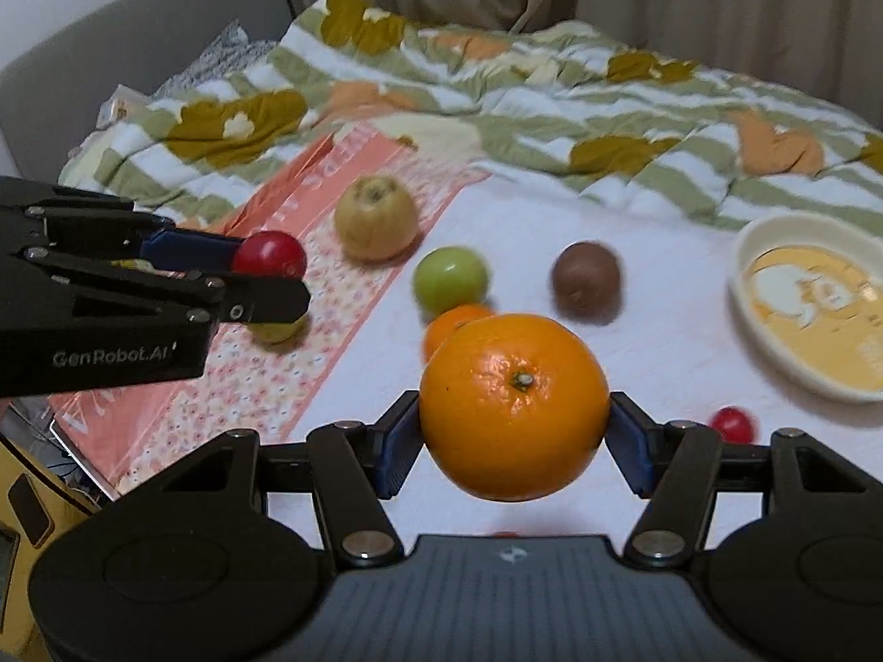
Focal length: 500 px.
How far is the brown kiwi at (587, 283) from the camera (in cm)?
34.7
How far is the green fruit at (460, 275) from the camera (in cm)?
35.0
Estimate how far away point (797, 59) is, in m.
1.18
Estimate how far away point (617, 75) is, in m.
1.10
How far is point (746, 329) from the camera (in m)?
0.34
